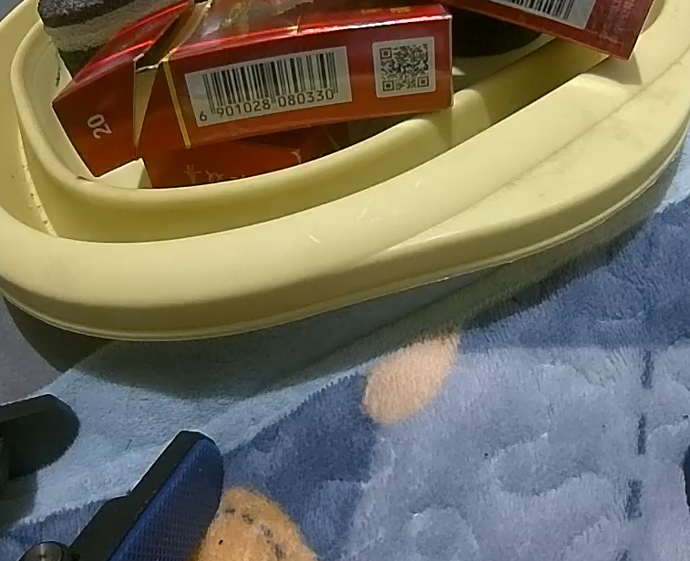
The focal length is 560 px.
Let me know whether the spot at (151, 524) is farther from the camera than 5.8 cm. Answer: yes
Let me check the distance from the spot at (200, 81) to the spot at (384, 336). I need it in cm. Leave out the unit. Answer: 8.0
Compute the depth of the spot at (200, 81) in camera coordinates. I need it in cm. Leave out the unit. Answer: 13.8
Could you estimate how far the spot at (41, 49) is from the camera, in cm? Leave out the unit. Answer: 19.9
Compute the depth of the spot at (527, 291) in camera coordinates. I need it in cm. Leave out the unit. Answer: 13.3
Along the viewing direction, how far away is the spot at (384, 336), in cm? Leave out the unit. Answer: 13.4
